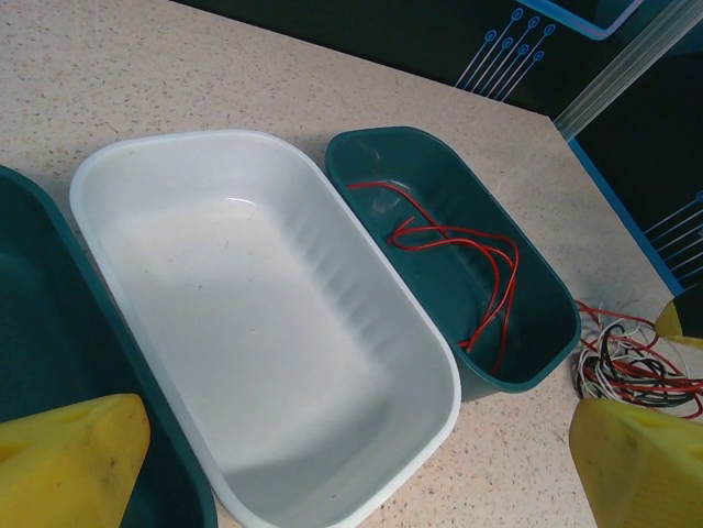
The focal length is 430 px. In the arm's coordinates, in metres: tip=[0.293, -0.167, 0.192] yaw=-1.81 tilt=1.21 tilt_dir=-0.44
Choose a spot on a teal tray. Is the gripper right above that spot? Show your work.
Teal tray: at (69, 351)
Where the gripper would land: (228, 505)
Offset right in the picture ≈ -0.088 m
Offset up in the picture ≈ 0.074 m
Picture right, in the arm's axes = (cos(yaw), sin(yaw)) = (cos(-1.81), sin(-1.81)) = (-0.237, -0.972)
Picture up, in the arm's axes = (-sin(yaw), cos(yaw)) = (0.972, -0.237)
Move = offset right × picture right + offset up × picture up = -0.088 × (-0.237, -0.972) + 0.074 × (0.972, -0.237) = (0.093, 0.068) m
Target = tip + move = (0.293, -0.167) + (0.093, 0.068) = (0.386, -0.099) m
Length of the move = √(0.093² + 0.068²) = 0.115 m
Lined up (within 0.02 m)? 0.115 ≥ 0.02, so no
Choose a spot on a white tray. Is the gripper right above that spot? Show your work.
White tray: at (305, 373)
Where the gripper would land: (228, 505)
Offset right in the picture ≈ 0.050 m
Offset up in the picture ≈ 0.094 m
Picture right, in the arm's axes = (cos(yaw), sin(yaw)) = (cos(-1.81), sin(-1.81)) = (-0.237, -0.972)
Picture up, in the arm's axes = (-sin(yaw), cos(yaw)) = (0.972, -0.237)
Move = offset right × picture right + offset up × picture up = 0.050 × (-0.237, -0.972) + 0.094 × (0.972, -0.237) = (0.080, -0.071) m
Target = tip + move = (0.293, -0.167) + (0.080, -0.071) = (0.373, -0.238) m
Length of the move = √(0.080² + (-0.071)²) = 0.107 m
Lined up (within 0.02 m)? 0.107 ≥ 0.02, so no
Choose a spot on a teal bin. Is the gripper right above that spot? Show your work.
Teal bin: at (450, 277)
Where the gripper would land: (228, 505)
Offset right in the picture ≈ 0.187 m
Offset up in the picture ≈ 0.218 m
Picture right, in the arm's axes = (cos(yaw), sin(yaw)) = (cos(-1.81), sin(-1.81)) = (-0.237, -0.972)
Picture up, in the arm's axes = (-sin(yaw), cos(yaw)) = (0.972, -0.237)
Move = offset right × picture right + offset up × picture up = 0.187 × (-0.237, -0.972) + 0.218 × (0.972, -0.237) = (0.168, -0.233) m
Target = tip + move = (0.293, -0.167) + (0.168, -0.233) = (0.461, -0.400) m
Length of the move = √(0.168² + (-0.233)²) = 0.287 m
Lined up (within 0.02 m)? 0.287 ≥ 0.02, so no
